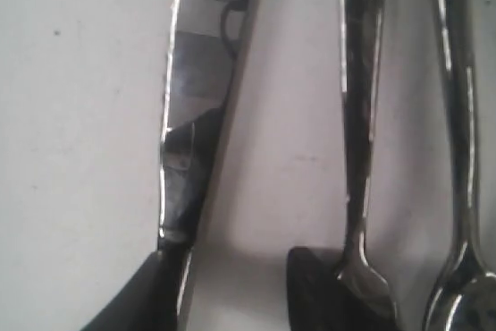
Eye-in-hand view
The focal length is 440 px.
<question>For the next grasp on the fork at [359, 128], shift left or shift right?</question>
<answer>right</answer>
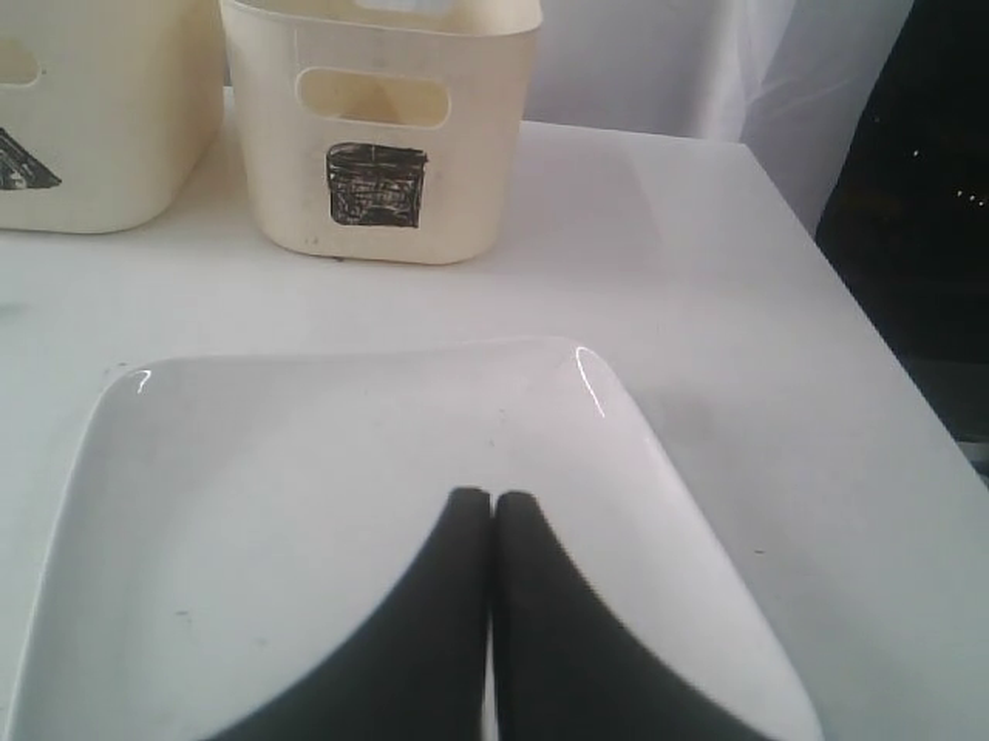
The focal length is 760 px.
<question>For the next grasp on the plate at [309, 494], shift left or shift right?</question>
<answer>left</answer>
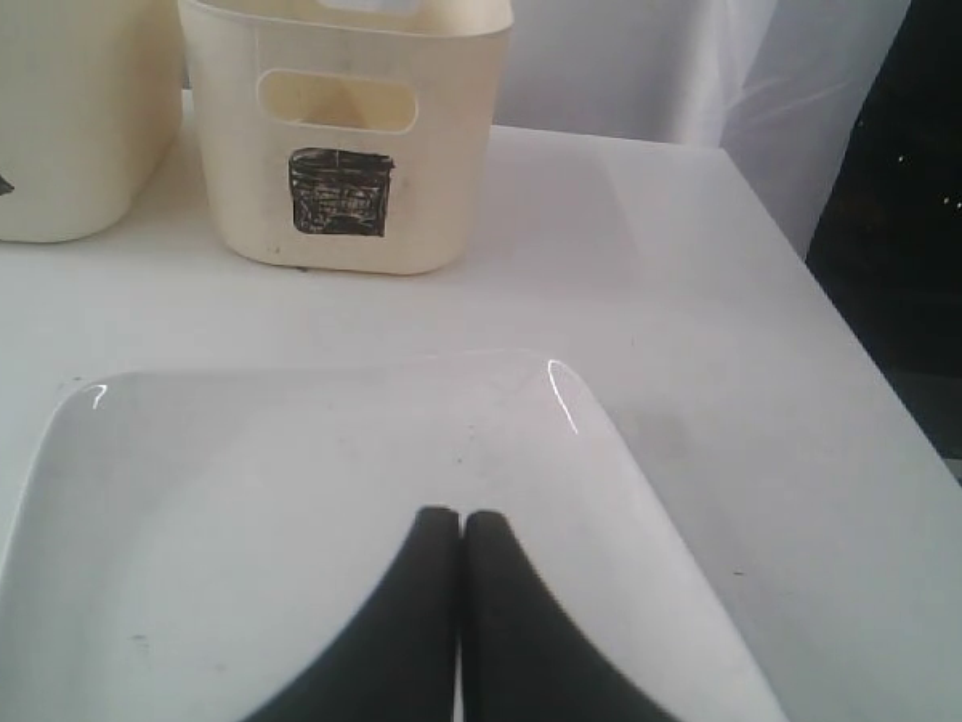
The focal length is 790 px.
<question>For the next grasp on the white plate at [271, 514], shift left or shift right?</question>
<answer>left</answer>
